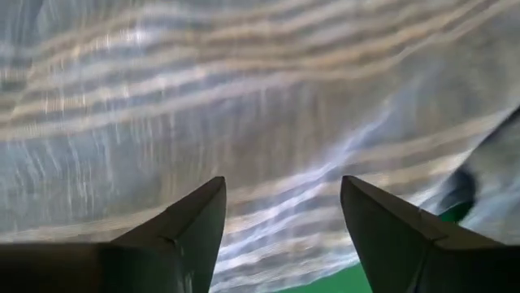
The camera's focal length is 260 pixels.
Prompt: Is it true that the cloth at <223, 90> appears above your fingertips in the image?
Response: Yes.

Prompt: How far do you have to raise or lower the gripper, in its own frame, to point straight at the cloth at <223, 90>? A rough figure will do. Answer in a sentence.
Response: The TCP, moving up or down in the gripper's own frame to center on the cloth at <223, 90>, needs to go 0.03 meters up.

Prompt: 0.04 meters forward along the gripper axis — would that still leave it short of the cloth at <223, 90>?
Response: Yes

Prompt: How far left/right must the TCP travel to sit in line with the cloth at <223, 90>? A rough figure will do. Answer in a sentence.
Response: The side offset from the fingertips to the cloth at <223, 90> works out to 0.04 meters to the left.

